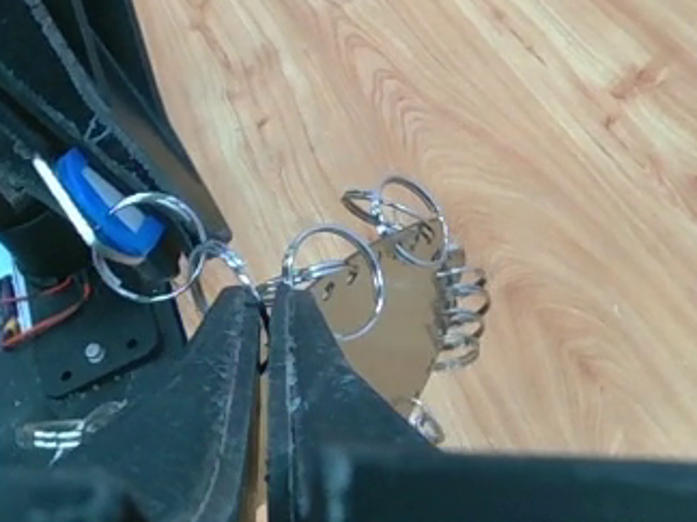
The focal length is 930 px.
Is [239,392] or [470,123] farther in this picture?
[470,123]

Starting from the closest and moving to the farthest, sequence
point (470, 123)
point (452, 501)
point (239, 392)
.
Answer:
point (452, 501), point (239, 392), point (470, 123)

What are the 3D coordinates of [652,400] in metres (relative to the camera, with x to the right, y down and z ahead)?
(0.131, 0.060, 0.419)

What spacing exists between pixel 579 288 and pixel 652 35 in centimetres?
17.4

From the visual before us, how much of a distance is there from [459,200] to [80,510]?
47.9 cm

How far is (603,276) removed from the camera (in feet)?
1.51

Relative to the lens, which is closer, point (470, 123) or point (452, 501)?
point (452, 501)

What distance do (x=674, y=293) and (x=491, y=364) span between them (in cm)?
9.0

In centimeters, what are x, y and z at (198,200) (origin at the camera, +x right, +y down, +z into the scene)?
(-2.9, -1.2, 17.6)

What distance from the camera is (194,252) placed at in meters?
0.17

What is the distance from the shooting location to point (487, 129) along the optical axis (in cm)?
52.9

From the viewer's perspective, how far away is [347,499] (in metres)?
0.04

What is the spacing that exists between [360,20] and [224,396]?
0.54 meters

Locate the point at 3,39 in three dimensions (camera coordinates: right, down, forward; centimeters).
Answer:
(-5.5, -3.5, 14.0)

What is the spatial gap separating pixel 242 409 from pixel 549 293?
38.1 cm

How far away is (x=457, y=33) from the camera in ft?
1.90

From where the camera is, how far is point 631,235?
46.8 centimetres

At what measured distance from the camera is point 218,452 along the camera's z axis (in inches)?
3.29

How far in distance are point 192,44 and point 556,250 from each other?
313mm

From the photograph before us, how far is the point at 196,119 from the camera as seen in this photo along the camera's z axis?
1.968 feet

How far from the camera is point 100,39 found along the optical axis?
0.18 m

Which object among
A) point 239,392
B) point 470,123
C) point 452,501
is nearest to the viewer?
point 452,501
